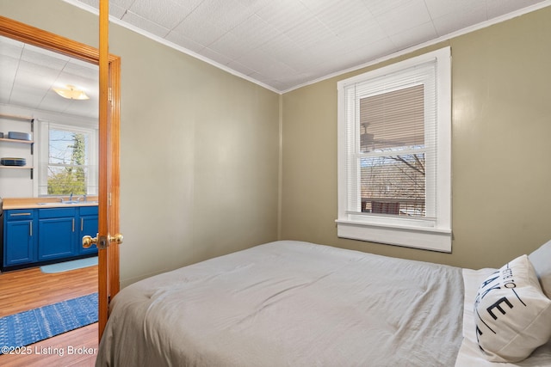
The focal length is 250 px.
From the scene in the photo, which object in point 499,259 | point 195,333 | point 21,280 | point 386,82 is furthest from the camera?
point 21,280

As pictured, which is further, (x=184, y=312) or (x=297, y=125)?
(x=297, y=125)

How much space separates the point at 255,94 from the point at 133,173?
1.79 metres

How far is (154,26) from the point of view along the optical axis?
211cm

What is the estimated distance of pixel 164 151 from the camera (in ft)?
7.58

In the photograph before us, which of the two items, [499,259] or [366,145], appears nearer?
[499,259]

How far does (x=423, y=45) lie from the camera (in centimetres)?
235

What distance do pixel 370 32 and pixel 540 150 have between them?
1602mm

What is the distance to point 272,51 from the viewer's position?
8.21ft

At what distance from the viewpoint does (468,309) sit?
1.17m

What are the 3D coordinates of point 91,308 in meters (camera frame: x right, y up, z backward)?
(-1.91, -1.31, -2.57)

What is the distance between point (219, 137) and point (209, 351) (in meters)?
2.22

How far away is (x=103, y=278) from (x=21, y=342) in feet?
5.33

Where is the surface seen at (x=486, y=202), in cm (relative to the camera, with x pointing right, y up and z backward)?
(174, -16, -204)

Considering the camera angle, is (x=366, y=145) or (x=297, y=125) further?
(x=297, y=125)

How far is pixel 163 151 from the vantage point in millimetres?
2305

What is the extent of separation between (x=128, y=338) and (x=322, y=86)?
301 centimetres

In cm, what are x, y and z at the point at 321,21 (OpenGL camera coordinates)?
(38, 133, -204)

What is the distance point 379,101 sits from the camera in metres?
2.70

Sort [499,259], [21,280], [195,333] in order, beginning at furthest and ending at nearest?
[21,280] > [499,259] > [195,333]

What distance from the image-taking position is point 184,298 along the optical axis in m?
1.29

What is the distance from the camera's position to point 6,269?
11.8 feet

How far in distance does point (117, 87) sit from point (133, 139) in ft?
1.39
